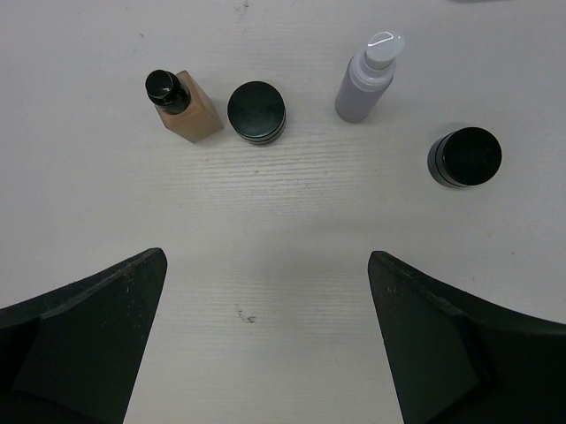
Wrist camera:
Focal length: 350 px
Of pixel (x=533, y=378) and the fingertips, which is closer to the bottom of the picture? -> pixel (x=533, y=378)
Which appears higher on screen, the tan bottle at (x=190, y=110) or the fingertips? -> the tan bottle at (x=190, y=110)
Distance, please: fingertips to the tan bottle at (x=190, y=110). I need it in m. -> 0.135
